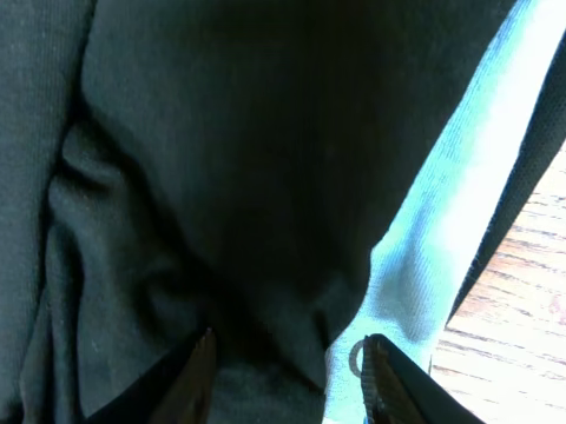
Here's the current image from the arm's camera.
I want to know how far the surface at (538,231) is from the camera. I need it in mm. about 98 mm
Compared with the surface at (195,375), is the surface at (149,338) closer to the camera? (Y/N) N
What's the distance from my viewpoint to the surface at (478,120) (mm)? about 85 mm
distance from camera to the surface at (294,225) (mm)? about 100 mm
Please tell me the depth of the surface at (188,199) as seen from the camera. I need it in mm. about 101 mm
